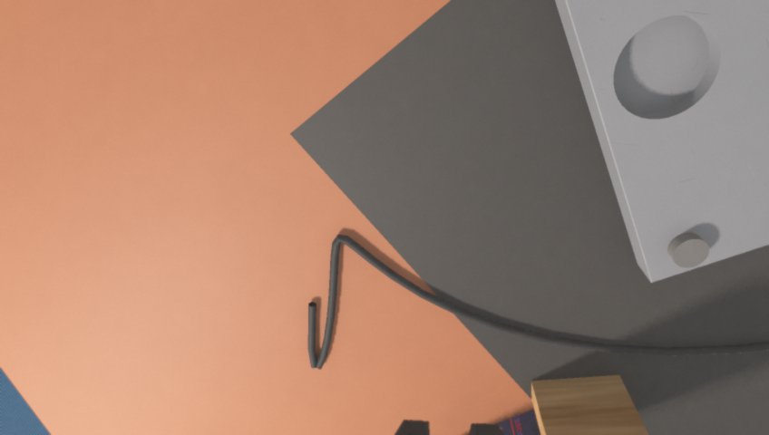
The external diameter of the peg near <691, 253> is 1.6 centimetres.
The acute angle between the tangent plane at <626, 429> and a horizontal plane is 90°.
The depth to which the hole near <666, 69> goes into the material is 0.9 centimetres.
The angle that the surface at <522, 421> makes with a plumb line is 0°.
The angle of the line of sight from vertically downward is 28°.
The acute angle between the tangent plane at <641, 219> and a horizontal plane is 0°.
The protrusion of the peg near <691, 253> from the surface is 0.6 centimetres.
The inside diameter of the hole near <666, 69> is 4.2 centimetres.
